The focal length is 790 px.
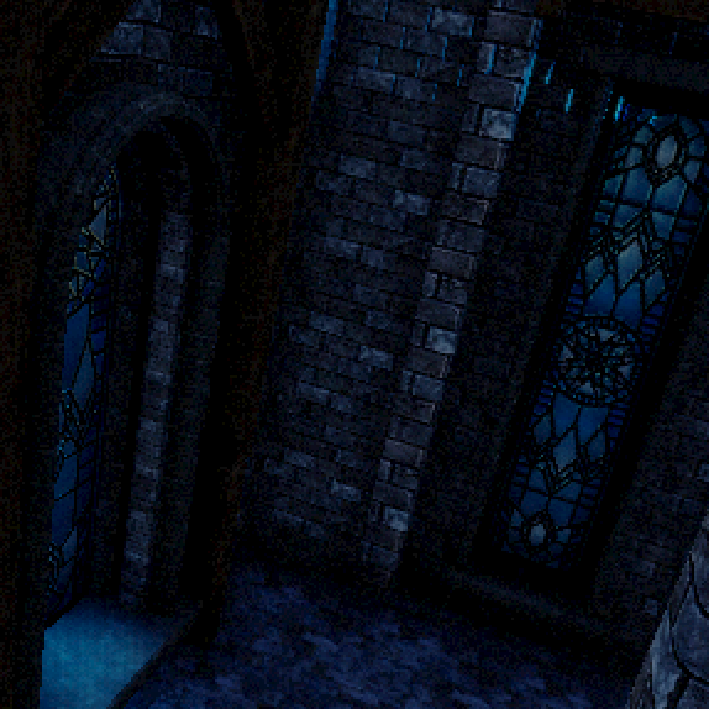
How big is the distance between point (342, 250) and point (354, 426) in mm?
1750

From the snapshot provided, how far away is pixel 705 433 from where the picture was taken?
7.08 metres

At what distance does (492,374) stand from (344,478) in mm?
1869

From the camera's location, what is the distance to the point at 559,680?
764 centimetres

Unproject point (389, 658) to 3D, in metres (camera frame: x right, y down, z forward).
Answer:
(0.33, 2.92, 7.46)

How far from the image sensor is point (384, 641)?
768 centimetres

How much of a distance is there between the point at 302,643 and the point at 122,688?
6.98 ft

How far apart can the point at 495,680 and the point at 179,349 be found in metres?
4.47

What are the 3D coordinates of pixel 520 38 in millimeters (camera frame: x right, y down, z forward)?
(1334, -2533, 6487)

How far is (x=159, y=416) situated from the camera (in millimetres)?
5796

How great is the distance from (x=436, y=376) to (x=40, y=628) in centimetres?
413

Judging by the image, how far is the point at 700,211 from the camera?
270 inches

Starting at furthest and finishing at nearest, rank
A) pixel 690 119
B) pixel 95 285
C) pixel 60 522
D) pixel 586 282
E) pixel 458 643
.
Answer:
1. pixel 458 643
2. pixel 586 282
3. pixel 690 119
4. pixel 60 522
5. pixel 95 285

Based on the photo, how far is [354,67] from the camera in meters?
7.01

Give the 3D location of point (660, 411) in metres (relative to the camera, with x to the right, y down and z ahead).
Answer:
(2.75, 0.52, 7.06)

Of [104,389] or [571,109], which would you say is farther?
[571,109]

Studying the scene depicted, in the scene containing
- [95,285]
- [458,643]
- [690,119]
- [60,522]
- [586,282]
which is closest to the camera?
[95,285]

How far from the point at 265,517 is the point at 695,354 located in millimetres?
4616

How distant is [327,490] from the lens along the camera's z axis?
819 cm

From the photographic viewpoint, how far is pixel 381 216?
7.28 metres

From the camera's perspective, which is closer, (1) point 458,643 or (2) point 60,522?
(2) point 60,522

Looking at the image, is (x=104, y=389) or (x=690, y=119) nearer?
(x=104, y=389)

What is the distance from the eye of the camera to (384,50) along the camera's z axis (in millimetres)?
6902
